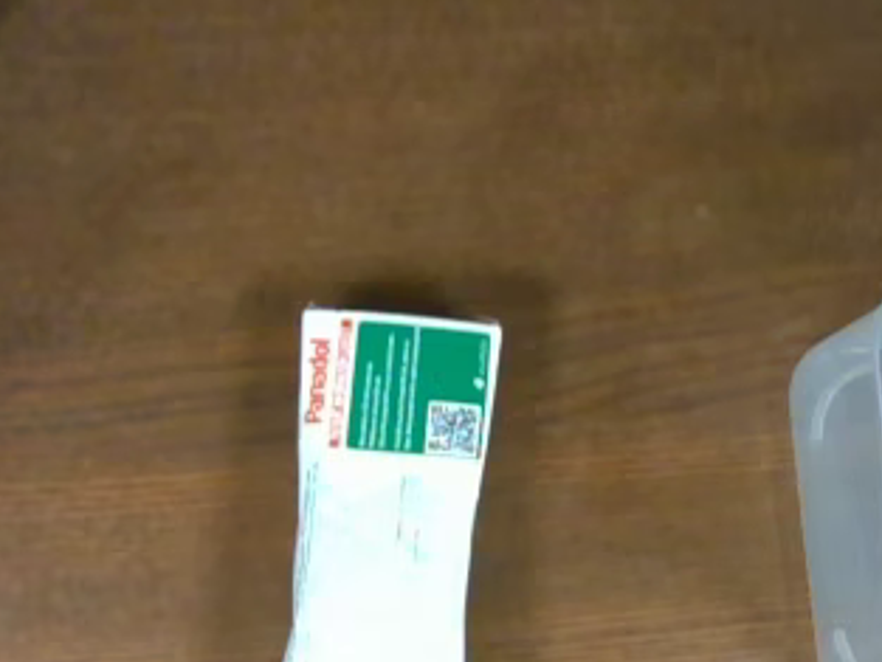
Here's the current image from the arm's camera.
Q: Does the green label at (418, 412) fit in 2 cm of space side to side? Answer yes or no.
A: no
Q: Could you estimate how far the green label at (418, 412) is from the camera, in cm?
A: It's 23.1 cm away.
